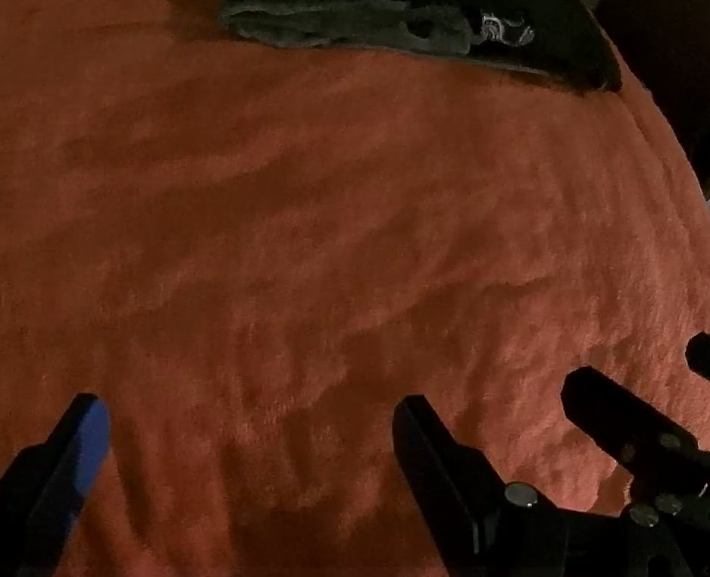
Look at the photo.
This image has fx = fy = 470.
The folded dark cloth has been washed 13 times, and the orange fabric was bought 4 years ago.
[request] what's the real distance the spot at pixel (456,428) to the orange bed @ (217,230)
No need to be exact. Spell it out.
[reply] nine inches
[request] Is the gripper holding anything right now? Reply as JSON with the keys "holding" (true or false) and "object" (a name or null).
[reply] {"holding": false, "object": null}
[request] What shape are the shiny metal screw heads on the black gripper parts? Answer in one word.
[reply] Round
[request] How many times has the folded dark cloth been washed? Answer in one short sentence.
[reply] It has been washed 13 times.
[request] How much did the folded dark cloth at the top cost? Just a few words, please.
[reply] Can't tell from the photo.
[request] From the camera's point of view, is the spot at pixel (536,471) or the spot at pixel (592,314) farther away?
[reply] the spot at pixel (592,314)
